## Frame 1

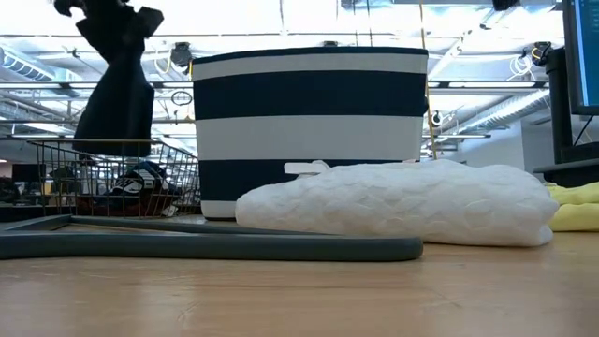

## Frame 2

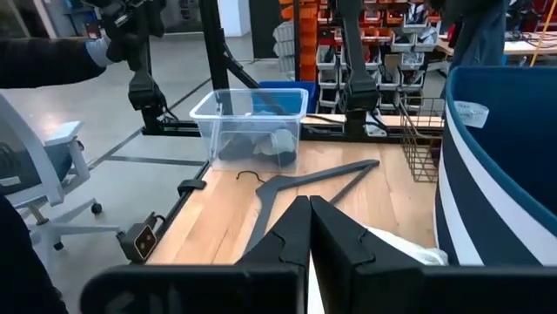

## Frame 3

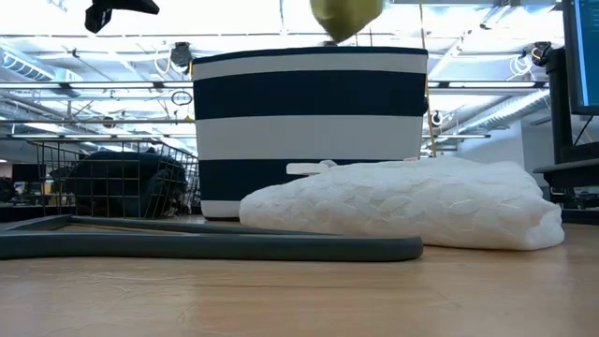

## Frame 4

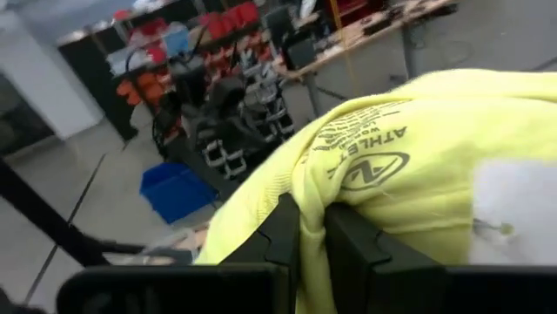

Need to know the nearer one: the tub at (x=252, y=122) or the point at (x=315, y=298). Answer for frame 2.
The point at (x=315, y=298).
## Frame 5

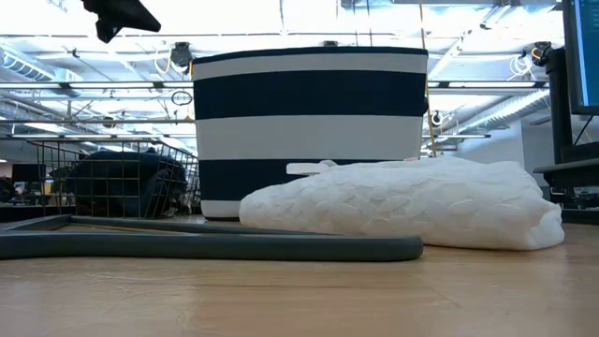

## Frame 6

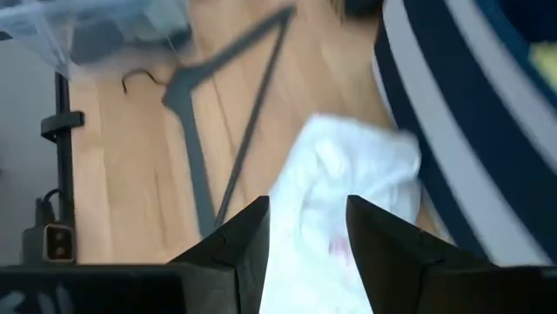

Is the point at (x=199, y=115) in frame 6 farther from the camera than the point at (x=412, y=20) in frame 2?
No.
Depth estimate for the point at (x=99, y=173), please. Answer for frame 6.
About 0.40 m.
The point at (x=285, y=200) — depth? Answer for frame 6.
About 0.34 m.
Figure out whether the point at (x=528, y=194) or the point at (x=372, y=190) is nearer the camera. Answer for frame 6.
The point at (x=528, y=194).
